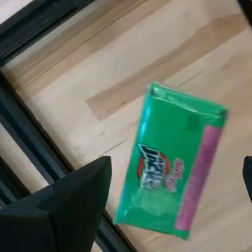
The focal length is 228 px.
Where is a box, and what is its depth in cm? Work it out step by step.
Pixel: (171, 165)
Edges: (155, 230), (188, 95)
Apparent size = sqrt((188 - 155)^2 + (230 - 95)^2) = 139 px
True size ≈ 6.6 cm
Distance = focal length * true size / apparent size = 228 * 6.6 / 139 = 10.8 cm
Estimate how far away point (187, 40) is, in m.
0.21
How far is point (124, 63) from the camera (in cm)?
21.5
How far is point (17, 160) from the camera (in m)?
0.23
